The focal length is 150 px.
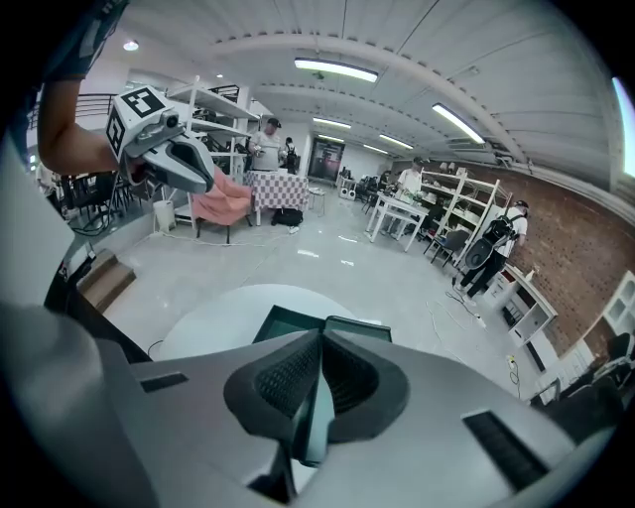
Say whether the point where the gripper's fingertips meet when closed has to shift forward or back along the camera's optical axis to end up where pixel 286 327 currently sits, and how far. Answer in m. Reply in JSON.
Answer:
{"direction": "forward", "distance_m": 0.229}

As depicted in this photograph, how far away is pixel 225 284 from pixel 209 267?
0.328m

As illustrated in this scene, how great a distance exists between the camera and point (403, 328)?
4.027ft

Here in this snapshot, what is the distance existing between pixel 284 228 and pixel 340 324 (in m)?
2.323

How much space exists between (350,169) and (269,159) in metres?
4.155

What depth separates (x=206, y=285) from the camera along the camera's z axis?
3.894 ft

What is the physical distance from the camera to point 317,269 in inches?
68.44

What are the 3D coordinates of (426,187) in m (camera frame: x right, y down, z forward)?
(3.457, -2.314, 4.053)

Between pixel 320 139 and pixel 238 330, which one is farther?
pixel 320 139

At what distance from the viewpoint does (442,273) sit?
232.5cm

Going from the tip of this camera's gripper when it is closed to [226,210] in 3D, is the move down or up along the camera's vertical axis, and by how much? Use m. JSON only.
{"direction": "up", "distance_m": 0.607}

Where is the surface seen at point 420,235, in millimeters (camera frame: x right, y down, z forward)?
(2836, -631, 3794)

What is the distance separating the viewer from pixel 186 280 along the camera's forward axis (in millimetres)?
1157

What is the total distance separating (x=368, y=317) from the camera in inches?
51.01

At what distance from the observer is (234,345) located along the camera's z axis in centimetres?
27.3

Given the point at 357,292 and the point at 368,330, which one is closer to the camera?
the point at 368,330

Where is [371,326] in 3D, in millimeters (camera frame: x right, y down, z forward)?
(109, 147, 295)

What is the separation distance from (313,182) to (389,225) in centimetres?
378.7

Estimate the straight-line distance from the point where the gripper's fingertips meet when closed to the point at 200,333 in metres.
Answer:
0.332

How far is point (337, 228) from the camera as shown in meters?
2.929

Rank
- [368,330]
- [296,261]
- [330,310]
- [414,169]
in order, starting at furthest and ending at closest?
1. [414,169]
2. [296,261]
3. [330,310]
4. [368,330]

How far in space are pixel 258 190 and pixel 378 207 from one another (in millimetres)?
2138

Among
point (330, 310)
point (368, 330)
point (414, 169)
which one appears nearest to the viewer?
point (368, 330)

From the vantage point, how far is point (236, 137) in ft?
9.193

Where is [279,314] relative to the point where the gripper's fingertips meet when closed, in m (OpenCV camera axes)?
(-0.087, 0.077, 0.222)

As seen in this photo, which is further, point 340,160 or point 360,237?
point 340,160

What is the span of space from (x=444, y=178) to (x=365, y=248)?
3784 mm
